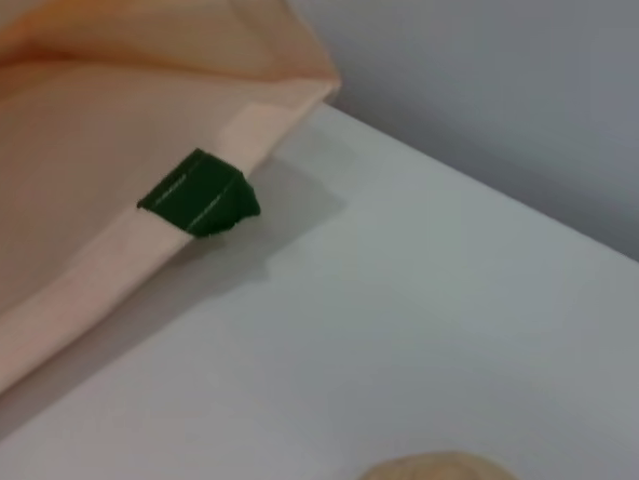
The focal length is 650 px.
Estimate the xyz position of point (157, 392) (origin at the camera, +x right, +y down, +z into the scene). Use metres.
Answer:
(-0.072, 0.067, 0.290)

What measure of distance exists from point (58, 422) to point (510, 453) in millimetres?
193

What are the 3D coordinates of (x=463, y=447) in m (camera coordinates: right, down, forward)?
(0.063, 0.090, 0.285)

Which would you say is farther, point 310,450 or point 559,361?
point 559,361

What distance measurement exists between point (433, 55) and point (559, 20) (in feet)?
0.267

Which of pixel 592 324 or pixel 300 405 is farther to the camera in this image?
pixel 592 324

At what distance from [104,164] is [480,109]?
22.8 centimetres

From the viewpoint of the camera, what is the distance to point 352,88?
46.4cm

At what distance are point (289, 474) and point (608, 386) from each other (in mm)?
158

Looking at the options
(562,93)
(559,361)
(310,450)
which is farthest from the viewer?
(562,93)

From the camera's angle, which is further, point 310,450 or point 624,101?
point 624,101

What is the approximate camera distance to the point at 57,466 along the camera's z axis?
265 millimetres

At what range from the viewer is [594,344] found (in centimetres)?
32.7

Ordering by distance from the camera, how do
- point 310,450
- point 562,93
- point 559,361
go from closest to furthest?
point 310,450, point 559,361, point 562,93

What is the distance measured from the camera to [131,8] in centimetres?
36.4

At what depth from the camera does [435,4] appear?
15.57 inches

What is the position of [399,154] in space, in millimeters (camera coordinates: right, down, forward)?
(51, -55, 414)

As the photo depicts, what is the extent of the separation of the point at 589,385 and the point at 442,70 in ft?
0.689

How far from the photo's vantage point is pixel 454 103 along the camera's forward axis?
1.376 ft

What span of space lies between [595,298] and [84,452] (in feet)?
0.851

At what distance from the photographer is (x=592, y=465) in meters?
0.285

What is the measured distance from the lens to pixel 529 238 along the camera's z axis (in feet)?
1.218

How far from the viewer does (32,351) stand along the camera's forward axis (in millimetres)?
289
